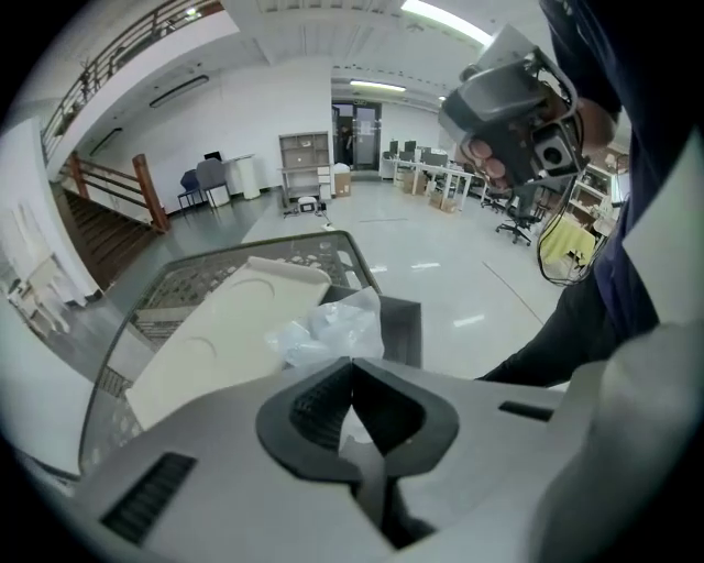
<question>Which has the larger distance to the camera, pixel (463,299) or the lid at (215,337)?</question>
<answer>Pixel (463,299) lies farther out.</answer>
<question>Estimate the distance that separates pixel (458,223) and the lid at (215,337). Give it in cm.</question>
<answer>Around 308 centimeters.</answer>
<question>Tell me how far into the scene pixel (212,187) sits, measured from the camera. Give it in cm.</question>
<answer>Roughly 181 centimeters from the viewpoint.</answer>
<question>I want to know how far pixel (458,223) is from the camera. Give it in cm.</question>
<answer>That's 233 centimeters.</answer>
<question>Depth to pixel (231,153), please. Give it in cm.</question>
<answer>Its depth is about 215 centimeters.</answer>
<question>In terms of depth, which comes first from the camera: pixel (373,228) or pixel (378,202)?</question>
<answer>I'd say pixel (373,228).</answer>
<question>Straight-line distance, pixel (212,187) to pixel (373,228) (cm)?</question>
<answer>239 centimeters or so.</answer>
